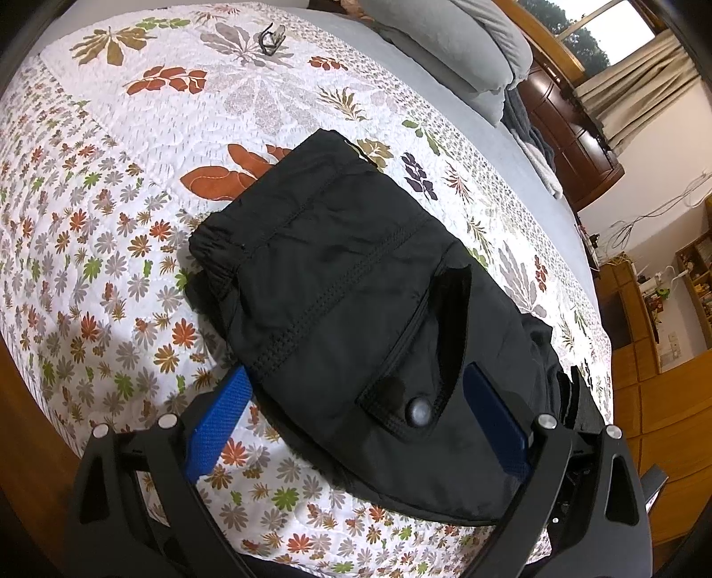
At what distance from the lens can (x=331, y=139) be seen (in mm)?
174

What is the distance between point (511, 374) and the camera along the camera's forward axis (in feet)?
0.645

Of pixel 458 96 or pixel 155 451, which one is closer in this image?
pixel 155 451

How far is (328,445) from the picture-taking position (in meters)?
0.117

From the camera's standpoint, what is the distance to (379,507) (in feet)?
0.468

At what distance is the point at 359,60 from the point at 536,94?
1.565m

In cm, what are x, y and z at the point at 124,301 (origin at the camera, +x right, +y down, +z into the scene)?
(-12.1, 0.5, 10.4)

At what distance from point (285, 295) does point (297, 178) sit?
0.246 feet

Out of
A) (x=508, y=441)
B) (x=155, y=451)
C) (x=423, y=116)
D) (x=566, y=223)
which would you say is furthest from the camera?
(x=566, y=223)

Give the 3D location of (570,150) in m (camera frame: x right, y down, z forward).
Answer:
(1.486, -0.992, 1.271)

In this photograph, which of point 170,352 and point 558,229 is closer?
point 170,352

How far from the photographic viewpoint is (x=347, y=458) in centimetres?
11.9

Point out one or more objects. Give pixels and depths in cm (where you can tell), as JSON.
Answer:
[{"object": "small dark clip", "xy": [269, 38]}, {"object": "round snap", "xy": [421, 411], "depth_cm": 13.8}, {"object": "wooden dresser", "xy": [569, 129]}, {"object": "floral quilt", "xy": [111, 222]}]

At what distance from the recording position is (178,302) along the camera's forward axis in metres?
0.122

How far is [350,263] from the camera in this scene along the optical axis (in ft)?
0.483

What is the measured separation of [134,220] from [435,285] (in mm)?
196

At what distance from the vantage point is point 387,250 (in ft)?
0.540

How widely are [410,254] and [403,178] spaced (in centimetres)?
18.4
